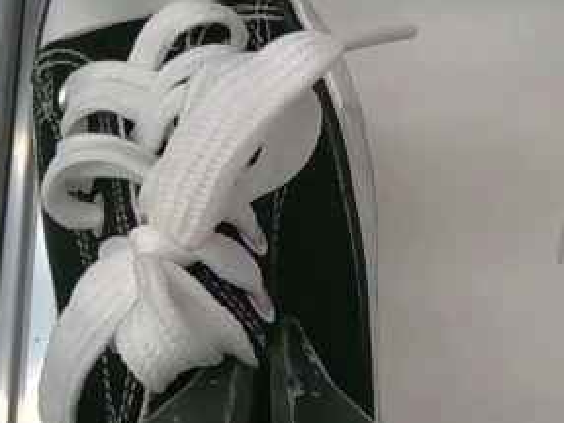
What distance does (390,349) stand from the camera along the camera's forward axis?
36.3 centimetres

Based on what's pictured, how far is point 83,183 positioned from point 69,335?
47mm

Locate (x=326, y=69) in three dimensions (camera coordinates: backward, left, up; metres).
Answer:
(-0.120, -0.007, 0.022)

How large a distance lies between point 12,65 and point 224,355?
1.224 feet

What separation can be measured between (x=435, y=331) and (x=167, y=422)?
0.29 m

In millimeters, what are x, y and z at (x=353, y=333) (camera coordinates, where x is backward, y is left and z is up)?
(-170, -16, -27)

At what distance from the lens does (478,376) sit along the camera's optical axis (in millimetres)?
355

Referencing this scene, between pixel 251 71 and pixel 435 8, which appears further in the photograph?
pixel 435 8

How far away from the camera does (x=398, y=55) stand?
0.42 metres

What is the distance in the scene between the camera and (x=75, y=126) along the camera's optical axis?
0.588 feet

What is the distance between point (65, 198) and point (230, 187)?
0.199 feet

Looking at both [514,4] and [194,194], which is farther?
[514,4]

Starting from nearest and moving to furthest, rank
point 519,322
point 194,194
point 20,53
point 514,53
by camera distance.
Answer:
point 194,194, point 519,322, point 514,53, point 20,53

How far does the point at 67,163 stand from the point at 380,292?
0.24 meters

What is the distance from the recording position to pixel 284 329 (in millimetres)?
136

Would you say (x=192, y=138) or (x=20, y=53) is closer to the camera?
(x=192, y=138)

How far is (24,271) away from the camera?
1.307ft

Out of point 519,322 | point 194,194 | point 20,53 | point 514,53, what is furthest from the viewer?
point 20,53

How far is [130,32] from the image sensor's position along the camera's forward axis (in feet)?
0.67

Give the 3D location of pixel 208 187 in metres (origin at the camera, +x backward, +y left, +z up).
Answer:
(-0.117, 0.011, 0.004)

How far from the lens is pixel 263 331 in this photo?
132mm

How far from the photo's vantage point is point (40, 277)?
0.39 metres

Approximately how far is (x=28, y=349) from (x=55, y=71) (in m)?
0.21
